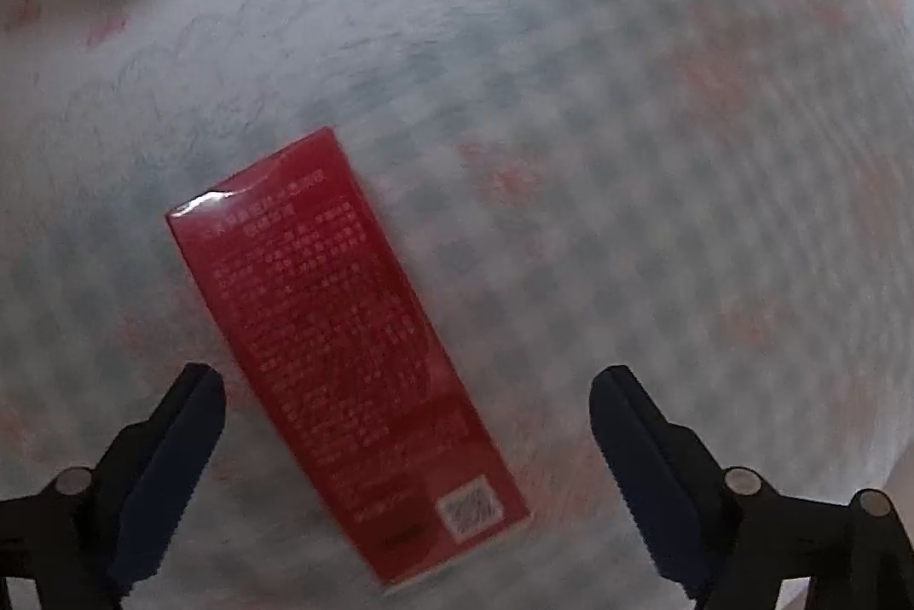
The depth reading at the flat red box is 110 millimeters.
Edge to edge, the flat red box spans 42 millimeters.
